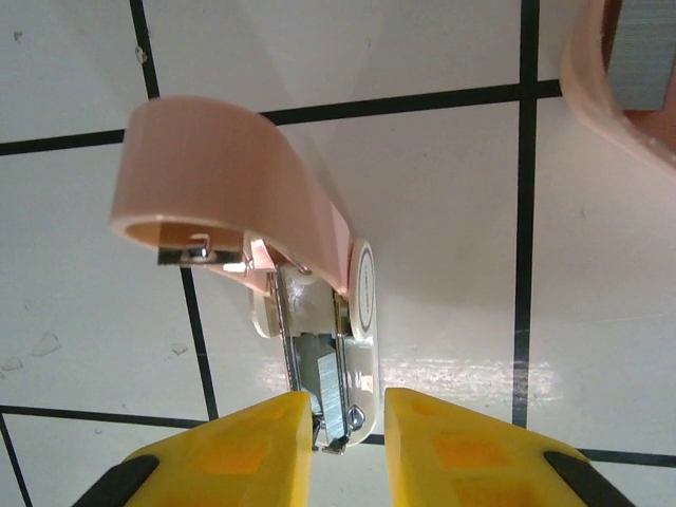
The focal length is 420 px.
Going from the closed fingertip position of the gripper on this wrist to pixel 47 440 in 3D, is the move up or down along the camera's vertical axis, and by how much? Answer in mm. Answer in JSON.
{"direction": "down", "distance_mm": 40}

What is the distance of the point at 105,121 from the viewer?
12.4cm

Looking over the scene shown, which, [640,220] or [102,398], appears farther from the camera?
[102,398]

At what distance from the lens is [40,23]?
0.12 metres

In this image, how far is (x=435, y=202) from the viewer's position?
0.359 feet

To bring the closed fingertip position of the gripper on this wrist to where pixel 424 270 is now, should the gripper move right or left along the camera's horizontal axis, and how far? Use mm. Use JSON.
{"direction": "right", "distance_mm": 22}

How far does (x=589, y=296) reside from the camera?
107 millimetres

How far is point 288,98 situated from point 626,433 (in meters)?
0.13

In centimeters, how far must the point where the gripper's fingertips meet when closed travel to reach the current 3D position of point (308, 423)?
0.9

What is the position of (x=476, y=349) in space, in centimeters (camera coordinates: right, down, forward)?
(3.9, 2.6, 11.8)

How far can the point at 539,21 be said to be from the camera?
9.4cm

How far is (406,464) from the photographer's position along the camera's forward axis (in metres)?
0.06

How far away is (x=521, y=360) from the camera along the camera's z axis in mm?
116

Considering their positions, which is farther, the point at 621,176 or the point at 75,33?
the point at 75,33

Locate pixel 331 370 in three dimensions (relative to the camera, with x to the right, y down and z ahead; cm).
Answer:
(-0.2, 2.8, 10.6)

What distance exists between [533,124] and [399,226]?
4.1 cm

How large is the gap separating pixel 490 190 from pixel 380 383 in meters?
0.07

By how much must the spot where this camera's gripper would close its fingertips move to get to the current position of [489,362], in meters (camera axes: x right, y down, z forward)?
(0.041, -0.005, 0.025)

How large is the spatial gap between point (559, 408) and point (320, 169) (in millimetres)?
95

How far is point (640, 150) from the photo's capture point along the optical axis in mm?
95

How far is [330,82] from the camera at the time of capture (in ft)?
0.35

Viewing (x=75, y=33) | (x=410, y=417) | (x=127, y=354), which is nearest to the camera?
(x=410, y=417)

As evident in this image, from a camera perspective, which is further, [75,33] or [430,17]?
[75,33]

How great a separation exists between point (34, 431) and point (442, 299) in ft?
0.56

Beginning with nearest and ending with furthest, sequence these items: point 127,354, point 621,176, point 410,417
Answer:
point 410,417 → point 621,176 → point 127,354

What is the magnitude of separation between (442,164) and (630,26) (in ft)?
0.15

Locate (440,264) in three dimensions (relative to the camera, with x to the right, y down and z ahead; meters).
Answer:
(0.028, 0.002, 0.113)
